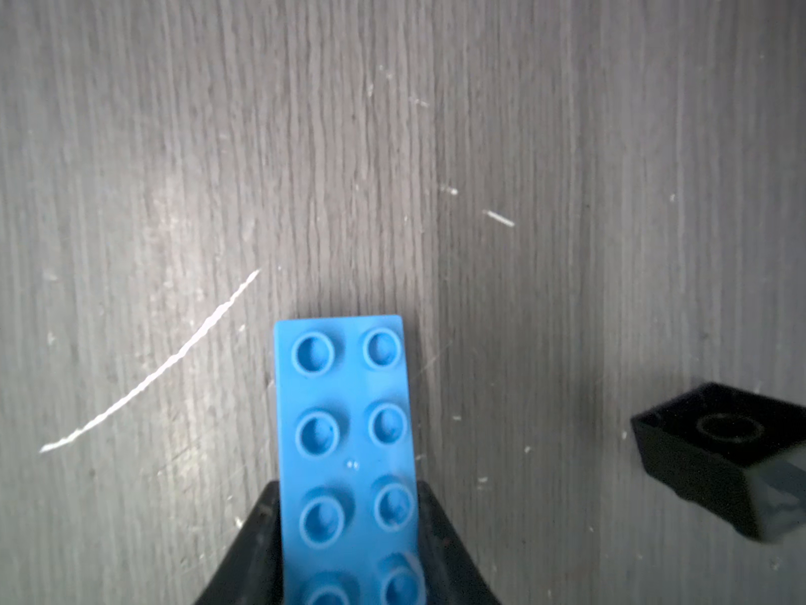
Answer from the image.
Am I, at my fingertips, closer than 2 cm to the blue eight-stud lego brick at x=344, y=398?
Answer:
Nope.
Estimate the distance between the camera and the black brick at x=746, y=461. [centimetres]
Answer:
8.6
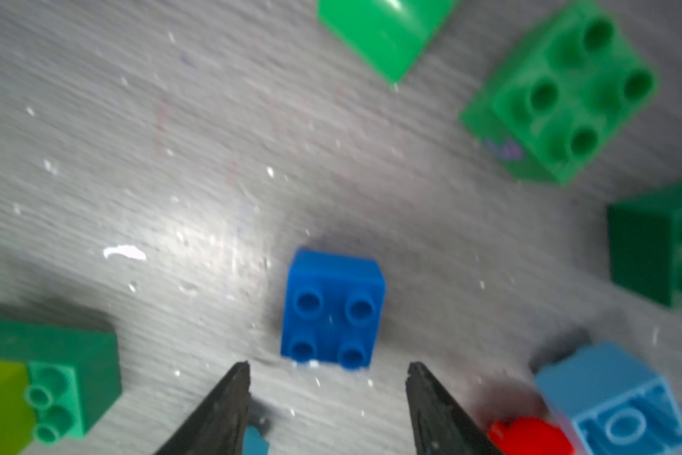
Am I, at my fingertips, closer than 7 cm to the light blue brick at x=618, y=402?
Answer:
Nope.
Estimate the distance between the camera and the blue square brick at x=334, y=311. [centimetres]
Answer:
8.3
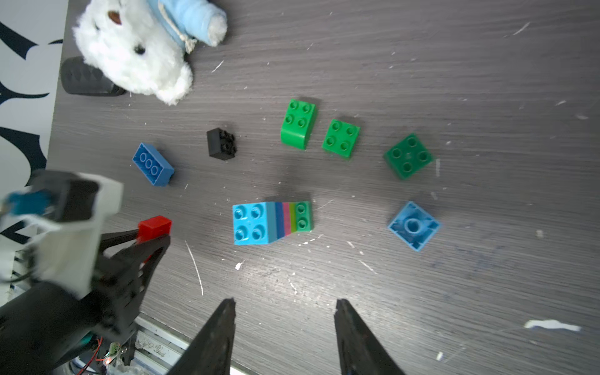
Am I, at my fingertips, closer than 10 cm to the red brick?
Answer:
Nope.
